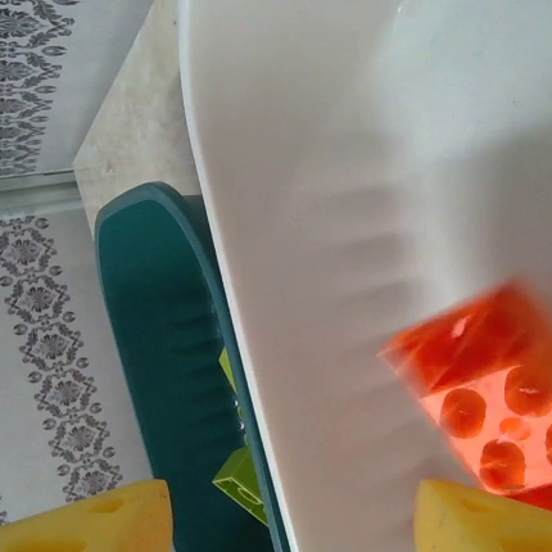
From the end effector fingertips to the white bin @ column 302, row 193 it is 3.4 inches.
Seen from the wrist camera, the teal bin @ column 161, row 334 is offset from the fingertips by 2.9 inches left.
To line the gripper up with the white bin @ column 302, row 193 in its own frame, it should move 0.1 inches right and 1.6 inches up.
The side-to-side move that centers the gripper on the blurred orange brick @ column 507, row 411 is 2.1 inches right.
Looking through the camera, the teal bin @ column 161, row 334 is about 11.5 inches away.
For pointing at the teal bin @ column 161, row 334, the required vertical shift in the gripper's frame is down.
